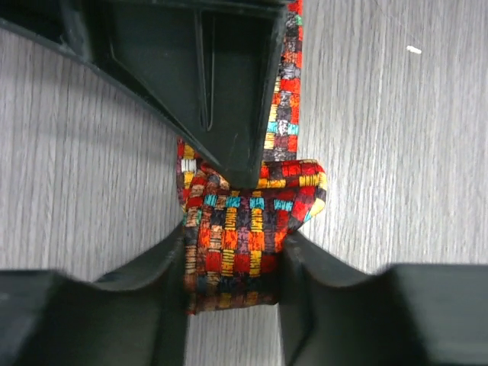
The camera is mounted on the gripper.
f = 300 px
In camera coordinates, the fabric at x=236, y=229 has a depth of 0.120 m.
